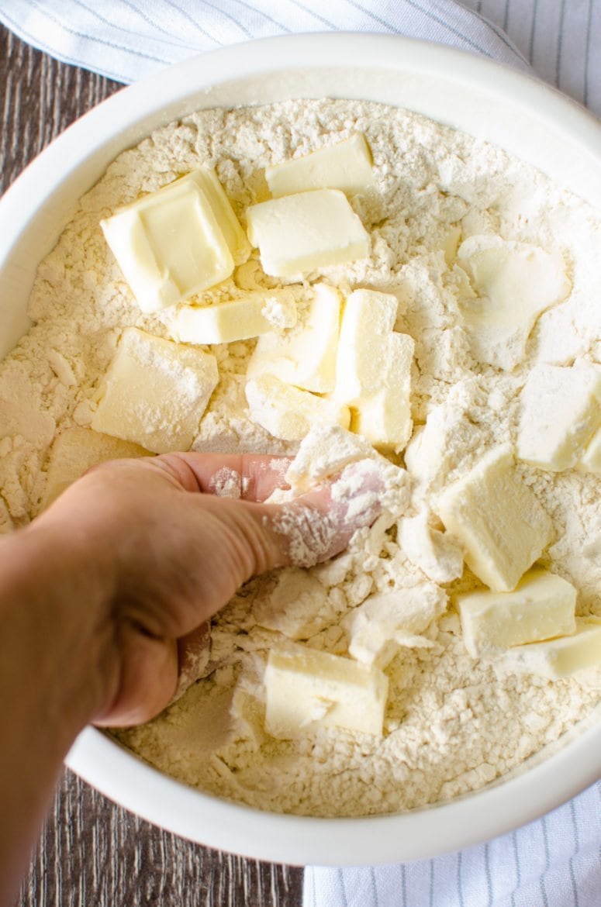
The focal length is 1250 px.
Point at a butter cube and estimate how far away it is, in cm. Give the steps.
Position in the image: (496, 519)
Edges: (480, 460), (515, 587)
Size in pixels = sqrt((515 - 480)^2 + (587 - 460)^2) = 132 px
Physical size ≈ 3.6 cm
Depth = focal length * physical size / size in pixels = 1250 * 3.6 / 132 = 34.1 cm
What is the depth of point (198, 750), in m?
0.34
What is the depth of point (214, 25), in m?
0.39
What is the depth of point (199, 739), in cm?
34.1
